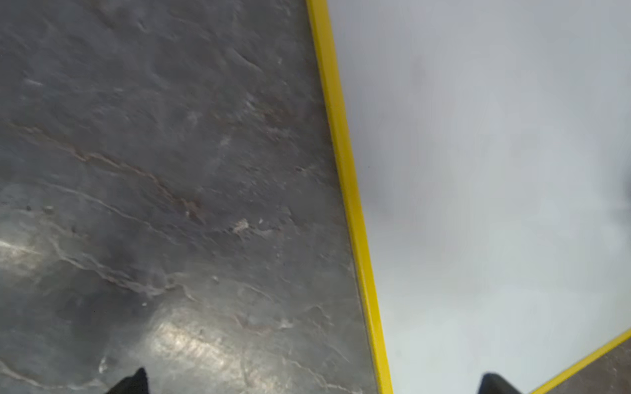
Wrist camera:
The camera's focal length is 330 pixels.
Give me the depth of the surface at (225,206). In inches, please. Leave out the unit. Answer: 4.6
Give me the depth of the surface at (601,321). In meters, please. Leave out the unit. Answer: 0.222
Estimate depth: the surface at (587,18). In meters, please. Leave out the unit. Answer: 0.167
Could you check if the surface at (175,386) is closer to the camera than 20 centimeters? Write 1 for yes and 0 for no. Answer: 1
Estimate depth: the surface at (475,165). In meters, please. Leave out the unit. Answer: 0.157
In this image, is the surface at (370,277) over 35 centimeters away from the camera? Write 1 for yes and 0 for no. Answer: 0
